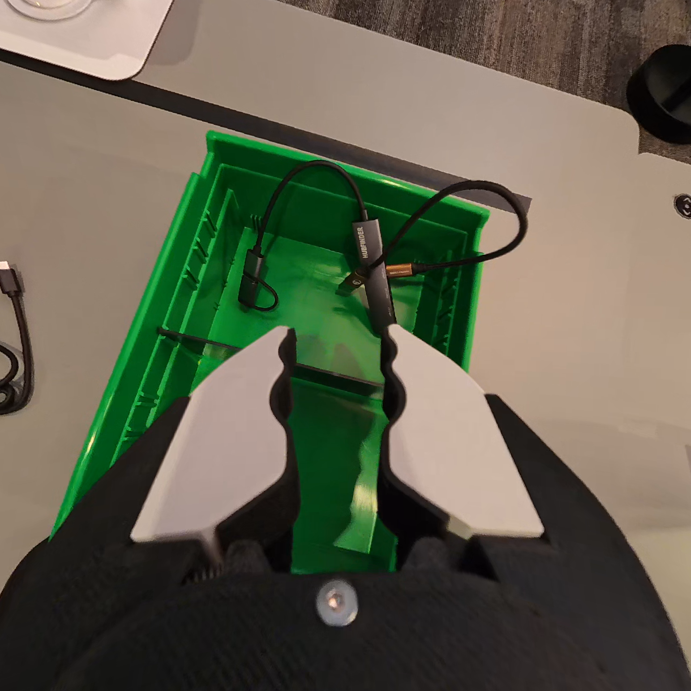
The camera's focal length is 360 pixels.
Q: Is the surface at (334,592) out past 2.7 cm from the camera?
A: yes
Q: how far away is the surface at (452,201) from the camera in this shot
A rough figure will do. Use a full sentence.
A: Seen from the camera, the surface at (452,201) lies at a depth of 27 cm.
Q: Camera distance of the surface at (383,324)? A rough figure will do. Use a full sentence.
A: In this image, the depth of the surface at (383,324) is roughly 33 cm.
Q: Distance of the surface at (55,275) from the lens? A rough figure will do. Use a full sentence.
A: The estimated depth of the surface at (55,275) from the camera is 32 cm.
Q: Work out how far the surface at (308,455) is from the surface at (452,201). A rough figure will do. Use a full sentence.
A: The distance of the surface at (308,455) from the surface at (452,201) is about 23 cm.
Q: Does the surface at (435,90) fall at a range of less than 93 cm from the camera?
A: yes
